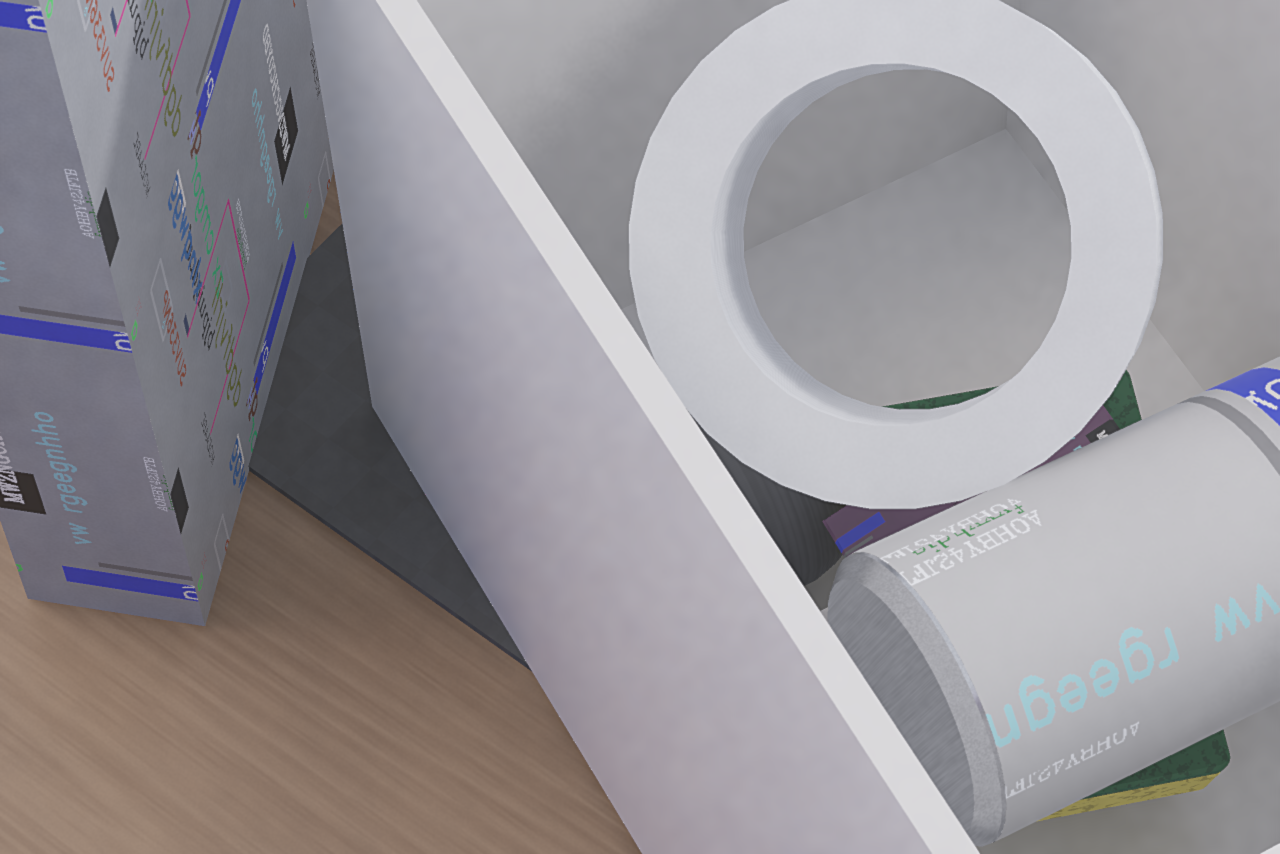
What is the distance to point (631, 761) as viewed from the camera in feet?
2.706

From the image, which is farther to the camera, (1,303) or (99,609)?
(99,609)

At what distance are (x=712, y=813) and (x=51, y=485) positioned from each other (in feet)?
0.628

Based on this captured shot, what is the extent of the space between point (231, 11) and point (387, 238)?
6.9 cm

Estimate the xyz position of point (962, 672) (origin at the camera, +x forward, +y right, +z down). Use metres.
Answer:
(0.694, 0.064, 0.049)

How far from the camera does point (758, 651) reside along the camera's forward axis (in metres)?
0.670

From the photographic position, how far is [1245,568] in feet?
2.336

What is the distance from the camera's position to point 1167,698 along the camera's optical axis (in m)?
0.710

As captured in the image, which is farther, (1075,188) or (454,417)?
(454,417)

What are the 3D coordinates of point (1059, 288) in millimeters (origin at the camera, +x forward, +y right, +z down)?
(943, 113, -37)

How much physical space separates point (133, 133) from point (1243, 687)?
265 mm

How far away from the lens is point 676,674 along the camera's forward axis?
74.2cm

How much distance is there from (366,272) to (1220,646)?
0.820 feet

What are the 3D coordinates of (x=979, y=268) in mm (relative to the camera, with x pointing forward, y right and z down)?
(947, 92, -43)

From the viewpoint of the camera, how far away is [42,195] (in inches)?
29.17

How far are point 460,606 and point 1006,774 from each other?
23.4cm

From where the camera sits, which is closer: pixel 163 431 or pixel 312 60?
pixel 163 431

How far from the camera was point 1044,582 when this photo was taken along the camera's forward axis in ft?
2.307

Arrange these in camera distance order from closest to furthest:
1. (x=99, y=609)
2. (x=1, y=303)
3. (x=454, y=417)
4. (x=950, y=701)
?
(x=950, y=701) → (x=1, y=303) → (x=454, y=417) → (x=99, y=609)

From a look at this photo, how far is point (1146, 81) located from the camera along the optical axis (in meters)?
0.873

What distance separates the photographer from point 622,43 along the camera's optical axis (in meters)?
0.846

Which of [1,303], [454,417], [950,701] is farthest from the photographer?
[454,417]

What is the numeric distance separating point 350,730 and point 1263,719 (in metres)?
0.229
